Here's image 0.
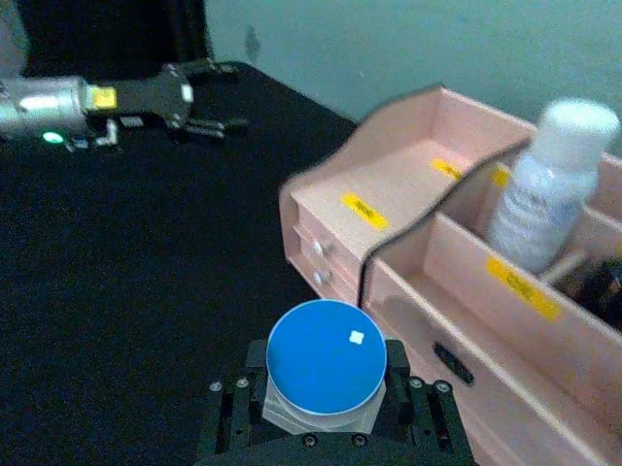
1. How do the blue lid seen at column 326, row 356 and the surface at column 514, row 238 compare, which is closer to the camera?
The nearer one is the blue lid seen at column 326, row 356.
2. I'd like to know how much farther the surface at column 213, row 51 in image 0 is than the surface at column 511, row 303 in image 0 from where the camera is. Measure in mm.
Around 720 millimeters, I think.
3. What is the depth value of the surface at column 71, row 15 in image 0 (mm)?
790 millimeters or so.
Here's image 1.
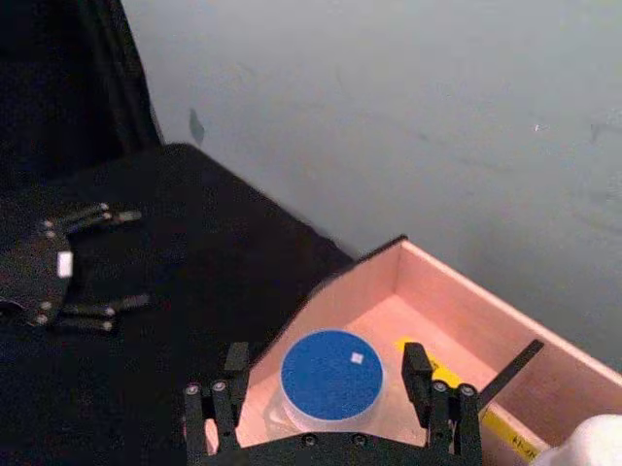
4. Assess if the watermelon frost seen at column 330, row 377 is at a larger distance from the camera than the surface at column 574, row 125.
No.
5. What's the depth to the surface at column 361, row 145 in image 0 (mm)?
The surface at column 361, row 145 in image 0 sits about 351 millimeters away.
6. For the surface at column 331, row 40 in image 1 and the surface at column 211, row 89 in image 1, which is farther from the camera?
Looks like the surface at column 211, row 89 in image 1.
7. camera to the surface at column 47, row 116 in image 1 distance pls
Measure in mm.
Maybe 755 millimeters.
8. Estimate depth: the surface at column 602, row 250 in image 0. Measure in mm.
The depth is 243 millimeters.
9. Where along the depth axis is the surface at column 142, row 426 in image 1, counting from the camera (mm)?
Its depth is about 317 millimeters.
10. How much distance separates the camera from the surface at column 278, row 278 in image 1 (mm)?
Depth: 453 millimeters.
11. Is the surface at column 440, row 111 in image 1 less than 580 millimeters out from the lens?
Yes.
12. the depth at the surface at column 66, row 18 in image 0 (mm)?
789 millimeters or so.
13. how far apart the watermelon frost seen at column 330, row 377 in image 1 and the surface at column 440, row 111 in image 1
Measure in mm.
It's about 222 millimeters.
